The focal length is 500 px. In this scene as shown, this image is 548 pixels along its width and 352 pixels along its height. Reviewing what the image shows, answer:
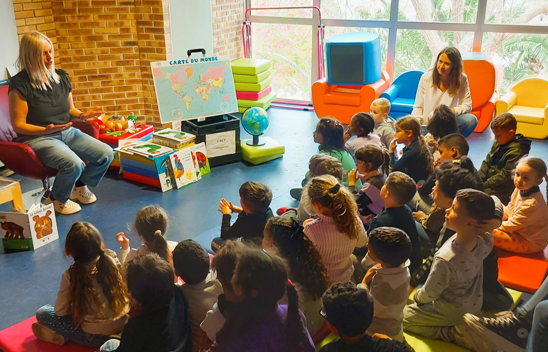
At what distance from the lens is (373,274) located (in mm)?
2195

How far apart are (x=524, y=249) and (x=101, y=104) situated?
461 centimetres

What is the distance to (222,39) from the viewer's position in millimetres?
6746

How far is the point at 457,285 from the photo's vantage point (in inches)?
89.5

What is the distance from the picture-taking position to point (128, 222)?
397 centimetres

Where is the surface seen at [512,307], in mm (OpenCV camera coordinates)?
(1196, 658, 2521)

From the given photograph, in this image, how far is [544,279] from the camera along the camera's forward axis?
108 inches

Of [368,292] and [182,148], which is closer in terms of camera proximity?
[368,292]

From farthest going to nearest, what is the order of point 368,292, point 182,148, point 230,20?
point 230,20 > point 182,148 > point 368,292

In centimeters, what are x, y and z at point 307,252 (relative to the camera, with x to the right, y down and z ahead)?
(16, 36, 235)

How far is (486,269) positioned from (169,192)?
2907 mm

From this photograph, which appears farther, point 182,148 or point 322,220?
point 182,148

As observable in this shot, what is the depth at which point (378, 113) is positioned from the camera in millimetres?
4555

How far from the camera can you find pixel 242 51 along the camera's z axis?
7.47 meters

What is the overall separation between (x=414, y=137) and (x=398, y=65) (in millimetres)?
3513

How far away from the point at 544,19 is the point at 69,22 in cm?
555

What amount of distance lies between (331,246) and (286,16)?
217 inches

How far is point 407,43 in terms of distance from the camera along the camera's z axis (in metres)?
6.80

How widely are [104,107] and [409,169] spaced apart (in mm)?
3678

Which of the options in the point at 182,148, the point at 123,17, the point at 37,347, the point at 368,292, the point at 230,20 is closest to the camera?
the point at 368,292

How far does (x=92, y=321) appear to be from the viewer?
2.31 meters

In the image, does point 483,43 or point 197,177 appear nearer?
point 197,177

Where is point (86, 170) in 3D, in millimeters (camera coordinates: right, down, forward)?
(-1573, -46, 4223)
